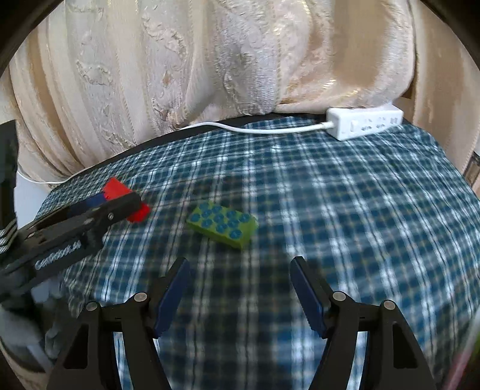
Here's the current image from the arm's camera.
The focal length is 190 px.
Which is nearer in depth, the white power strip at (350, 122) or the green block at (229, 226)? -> the green block
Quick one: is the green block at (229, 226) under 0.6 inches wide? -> no
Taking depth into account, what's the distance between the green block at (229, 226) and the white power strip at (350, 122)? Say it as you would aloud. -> nine inches
